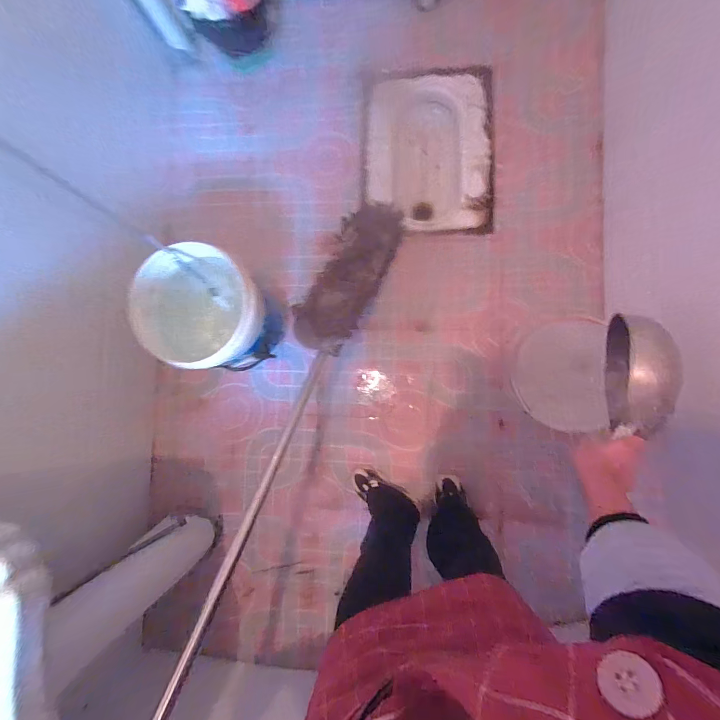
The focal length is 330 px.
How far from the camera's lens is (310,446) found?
115.2 centimetres

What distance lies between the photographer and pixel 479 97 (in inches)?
44.22

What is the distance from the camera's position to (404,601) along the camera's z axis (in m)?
0.556

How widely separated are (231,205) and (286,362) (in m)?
0.609

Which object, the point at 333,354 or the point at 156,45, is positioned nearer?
the point at 333,354

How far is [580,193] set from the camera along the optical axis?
1104 millimetres

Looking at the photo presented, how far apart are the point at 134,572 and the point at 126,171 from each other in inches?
47.83

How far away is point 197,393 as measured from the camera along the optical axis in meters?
1.219

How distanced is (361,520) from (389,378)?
0.481 m

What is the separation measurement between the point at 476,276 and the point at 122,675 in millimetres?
1452

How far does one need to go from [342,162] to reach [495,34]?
626 millimetres

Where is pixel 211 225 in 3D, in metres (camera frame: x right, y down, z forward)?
(-0.537, -0.484, 1.203)

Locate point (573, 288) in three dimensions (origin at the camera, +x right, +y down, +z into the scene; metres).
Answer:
(0.680, -0.228, 1.063)

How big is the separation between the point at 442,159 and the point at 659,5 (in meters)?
0.604

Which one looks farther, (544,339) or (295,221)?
(295,221)

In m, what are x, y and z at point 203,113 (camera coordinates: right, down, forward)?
(-0.569, -0.894, 1.209)

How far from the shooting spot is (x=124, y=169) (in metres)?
1.089

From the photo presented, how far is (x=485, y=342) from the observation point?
43.43 inches

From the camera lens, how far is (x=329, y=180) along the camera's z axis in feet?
3.915

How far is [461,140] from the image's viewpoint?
1167 millimetres

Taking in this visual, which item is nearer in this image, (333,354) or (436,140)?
(333,354)
